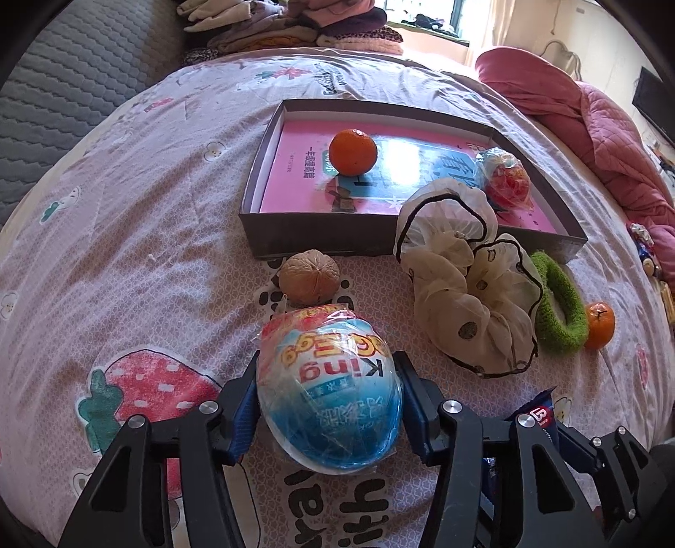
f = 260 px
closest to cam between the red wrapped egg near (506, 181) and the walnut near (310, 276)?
The walnut
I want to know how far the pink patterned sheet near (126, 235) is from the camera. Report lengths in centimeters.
16.5cm
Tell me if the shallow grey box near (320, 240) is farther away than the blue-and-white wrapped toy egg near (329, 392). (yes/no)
Yes
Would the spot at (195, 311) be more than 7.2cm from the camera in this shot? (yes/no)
Yes
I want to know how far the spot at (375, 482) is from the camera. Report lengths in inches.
3.8in
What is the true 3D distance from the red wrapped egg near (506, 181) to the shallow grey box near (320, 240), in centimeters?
17.0cm
